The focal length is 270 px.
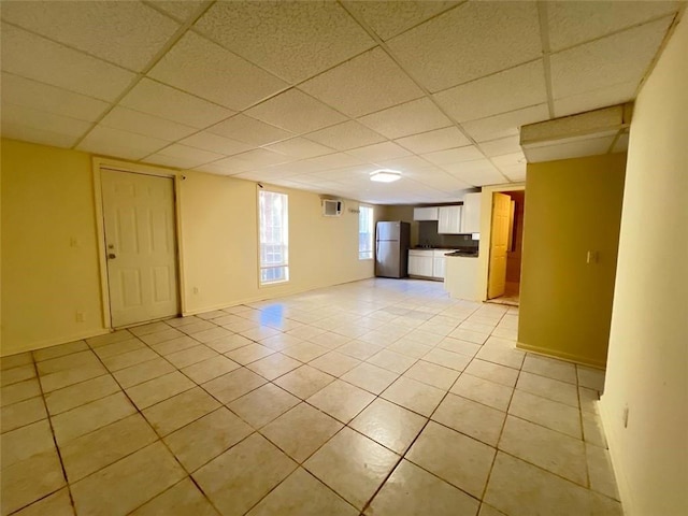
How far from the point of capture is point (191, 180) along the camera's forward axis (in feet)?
13.9

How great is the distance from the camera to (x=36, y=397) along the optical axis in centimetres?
218

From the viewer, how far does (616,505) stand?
1322 mm

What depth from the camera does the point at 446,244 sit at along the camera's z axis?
326 inches

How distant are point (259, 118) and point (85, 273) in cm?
301

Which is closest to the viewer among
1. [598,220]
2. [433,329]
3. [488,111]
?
[488,111]

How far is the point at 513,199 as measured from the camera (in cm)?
700

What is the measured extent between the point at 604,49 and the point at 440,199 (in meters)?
5.94

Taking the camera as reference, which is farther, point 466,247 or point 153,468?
point 466,247

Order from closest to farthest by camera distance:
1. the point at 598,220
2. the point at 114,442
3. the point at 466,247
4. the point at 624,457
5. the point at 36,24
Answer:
the point at 36,24
the point at 624,457
the point at 114,442
the point at 598,220
the point at 466,247

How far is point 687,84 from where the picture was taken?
1.01 meters

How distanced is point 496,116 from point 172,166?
13.3ft

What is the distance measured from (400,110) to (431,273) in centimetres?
627

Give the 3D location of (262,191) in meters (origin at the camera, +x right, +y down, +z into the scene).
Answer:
(-1.57, -1.28, 5.33)

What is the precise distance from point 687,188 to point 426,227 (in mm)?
7740

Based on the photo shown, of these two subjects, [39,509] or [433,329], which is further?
[433,329]

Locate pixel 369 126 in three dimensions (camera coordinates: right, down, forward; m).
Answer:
(0.22, -1.13, 2.36)

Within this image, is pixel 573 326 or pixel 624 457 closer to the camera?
pixel 624 457

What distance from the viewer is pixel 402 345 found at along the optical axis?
10.6 ft

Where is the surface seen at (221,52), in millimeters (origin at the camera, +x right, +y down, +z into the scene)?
(-627, -1058, 1412)

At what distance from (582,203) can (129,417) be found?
427 cm

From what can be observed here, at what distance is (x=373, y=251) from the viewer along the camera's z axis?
8.46 meters

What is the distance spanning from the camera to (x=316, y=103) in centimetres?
196
